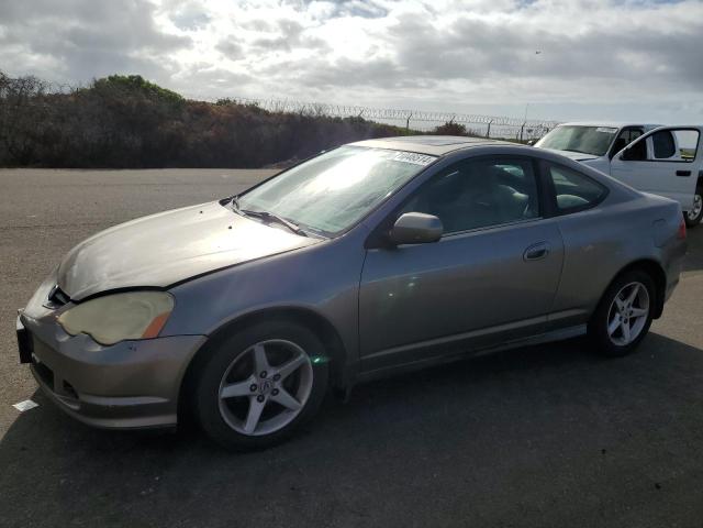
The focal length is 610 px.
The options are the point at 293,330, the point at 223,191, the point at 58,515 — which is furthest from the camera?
the point at 223,191

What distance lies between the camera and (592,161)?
946cm

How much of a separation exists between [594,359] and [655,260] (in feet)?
2.79

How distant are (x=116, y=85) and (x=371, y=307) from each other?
2432 centimetres

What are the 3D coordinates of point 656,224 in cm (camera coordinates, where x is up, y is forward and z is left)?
(29, 453, -226)

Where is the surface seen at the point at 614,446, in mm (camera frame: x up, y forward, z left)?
(-989, 3316, -1432)

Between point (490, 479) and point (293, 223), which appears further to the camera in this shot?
point (293, 223)

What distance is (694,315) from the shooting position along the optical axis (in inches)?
224

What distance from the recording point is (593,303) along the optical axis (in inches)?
168

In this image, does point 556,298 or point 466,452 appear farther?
point 556,298

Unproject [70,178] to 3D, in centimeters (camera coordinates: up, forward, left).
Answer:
(200, 1433, 660)

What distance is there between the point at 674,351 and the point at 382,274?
2.85m

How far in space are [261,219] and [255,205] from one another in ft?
1.30

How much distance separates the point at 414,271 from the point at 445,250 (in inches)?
10.4

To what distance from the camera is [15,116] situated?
62.2 feet

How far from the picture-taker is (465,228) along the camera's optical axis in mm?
3666

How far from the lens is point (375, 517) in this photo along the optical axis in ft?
8.68

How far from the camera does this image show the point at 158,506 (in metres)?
2.65

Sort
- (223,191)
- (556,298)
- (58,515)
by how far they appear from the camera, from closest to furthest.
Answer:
(58,515)
(556,298)
(223,191)

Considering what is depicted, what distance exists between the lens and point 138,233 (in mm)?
3727

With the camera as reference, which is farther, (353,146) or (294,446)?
(353,146)

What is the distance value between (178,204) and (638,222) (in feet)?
27.5

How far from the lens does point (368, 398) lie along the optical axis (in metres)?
3.74
